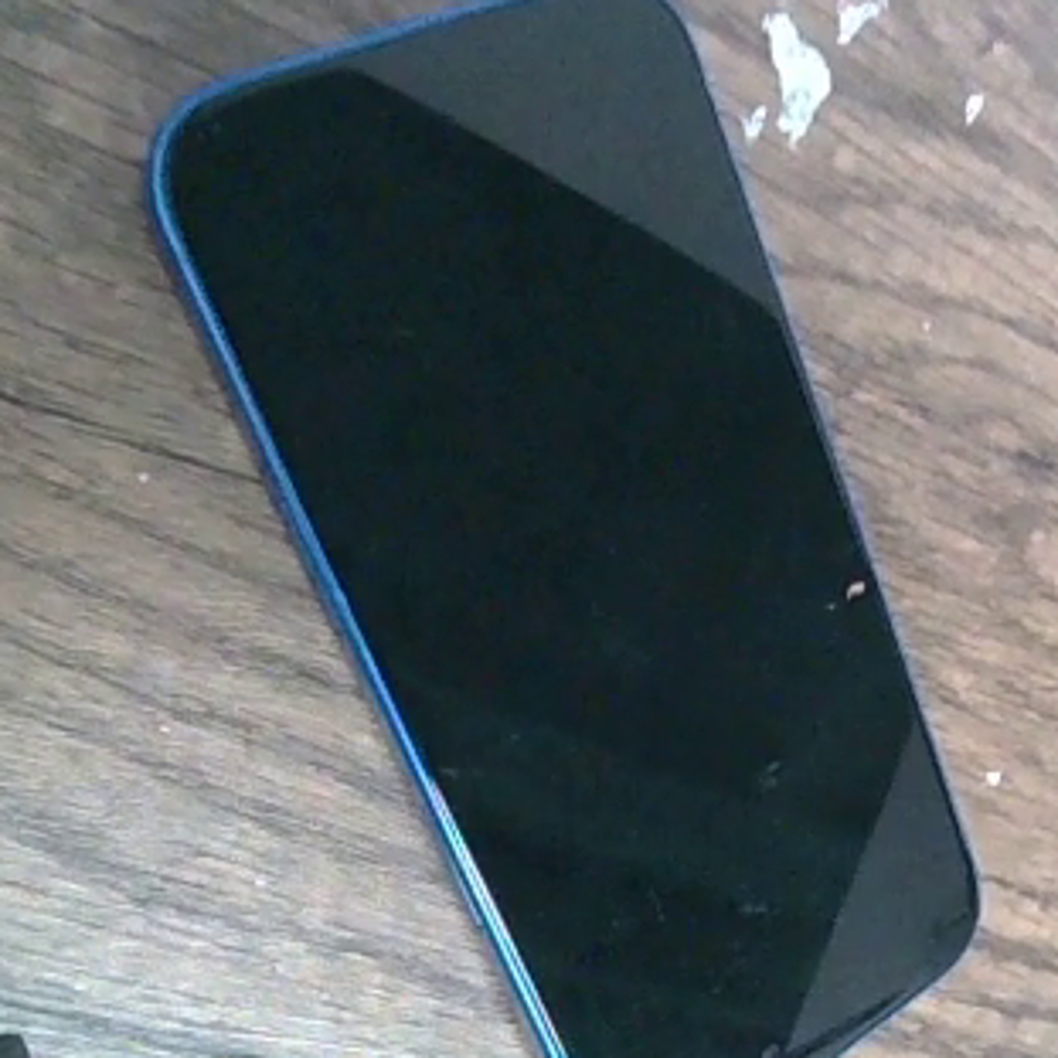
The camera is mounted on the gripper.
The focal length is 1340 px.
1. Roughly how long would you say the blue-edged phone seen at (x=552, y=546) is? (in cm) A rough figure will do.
Roughly 15 centimetres
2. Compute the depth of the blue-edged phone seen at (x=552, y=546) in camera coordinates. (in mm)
Roughly 163 millimetres
